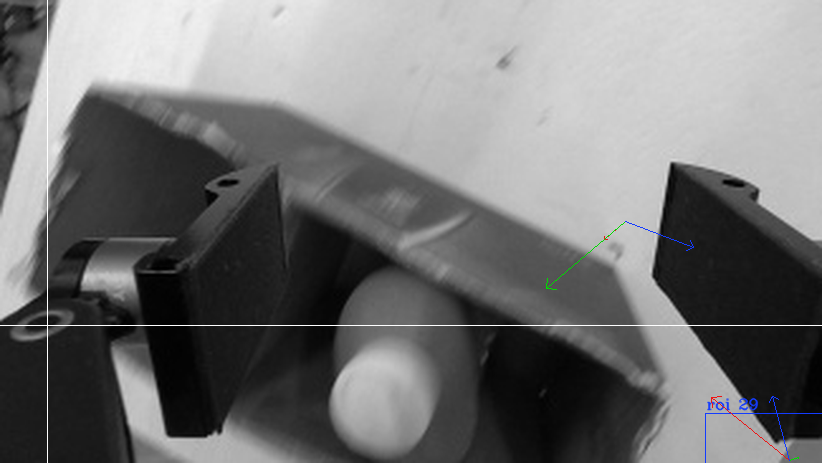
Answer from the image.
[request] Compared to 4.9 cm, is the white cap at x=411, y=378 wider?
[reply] No
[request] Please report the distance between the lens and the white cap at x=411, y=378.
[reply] 17.5 cm
